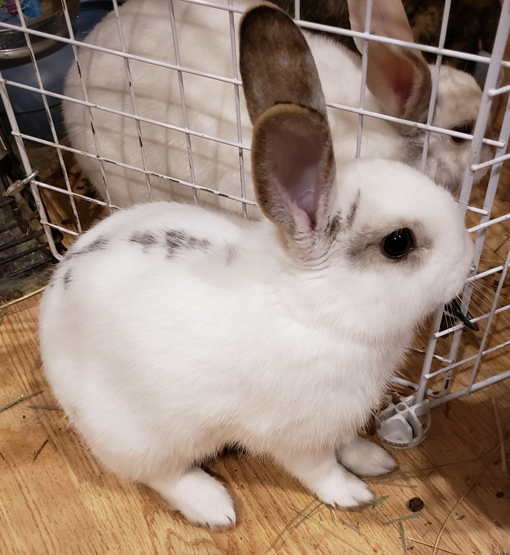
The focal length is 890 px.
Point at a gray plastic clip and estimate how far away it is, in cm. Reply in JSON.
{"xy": [404, 423], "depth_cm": 62.7}
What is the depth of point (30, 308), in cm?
73.5
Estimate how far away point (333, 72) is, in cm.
62.5
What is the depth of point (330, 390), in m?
0.523
